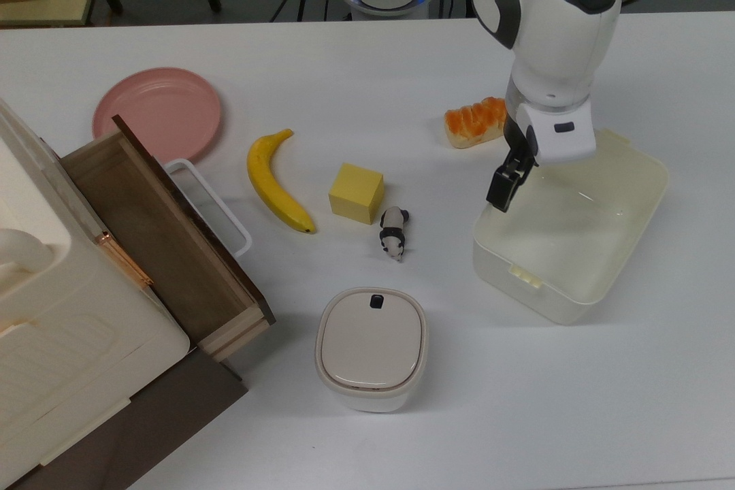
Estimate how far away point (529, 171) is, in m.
0.76
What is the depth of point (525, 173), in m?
0.76
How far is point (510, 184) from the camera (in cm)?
72.9
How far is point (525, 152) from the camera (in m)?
0.72
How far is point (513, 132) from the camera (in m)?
0.70
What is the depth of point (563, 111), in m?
0.64
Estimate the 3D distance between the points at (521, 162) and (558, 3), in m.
0.23
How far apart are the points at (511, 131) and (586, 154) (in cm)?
10.4
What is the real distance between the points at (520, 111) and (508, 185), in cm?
10.8
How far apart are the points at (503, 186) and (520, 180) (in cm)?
3.8
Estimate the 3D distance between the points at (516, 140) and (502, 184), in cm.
5.7
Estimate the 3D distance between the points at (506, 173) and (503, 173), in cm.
0.4
